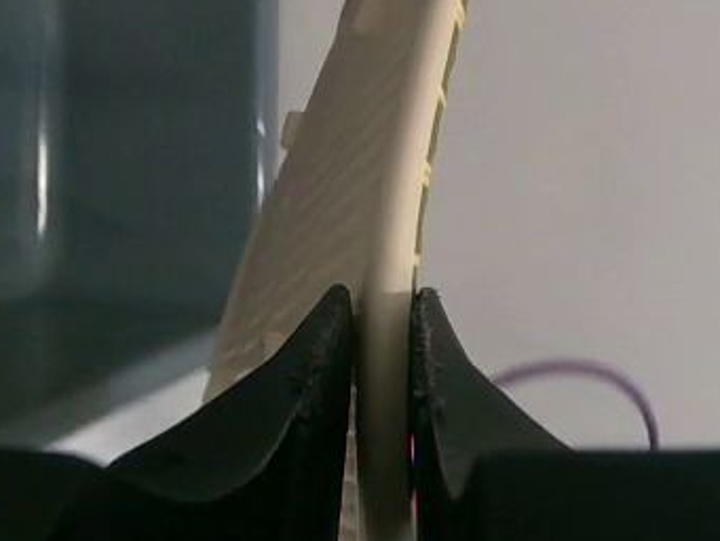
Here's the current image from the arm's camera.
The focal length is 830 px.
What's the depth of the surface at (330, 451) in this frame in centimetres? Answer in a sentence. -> The z-distance from the camera to the surface at (330, 451) is 8 cm.
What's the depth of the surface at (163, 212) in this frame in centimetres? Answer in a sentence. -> The z-distance from the camera to the surface at (163, 212) is 52 cm.
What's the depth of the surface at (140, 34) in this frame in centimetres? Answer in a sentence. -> The z-distance from the camera to the surface at (140, 34) is 51 cm.
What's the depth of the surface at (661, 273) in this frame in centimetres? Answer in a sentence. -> The z-distance from the camera to the surface at (661, 273) is 79 cm.
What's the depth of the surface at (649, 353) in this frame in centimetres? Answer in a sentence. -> The z-distance from the camera to the surface at (649, 353) is 81 cm.
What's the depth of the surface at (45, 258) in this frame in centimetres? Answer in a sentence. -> The z-distance from the camera to the surface at (45, 258) is 53 cm.
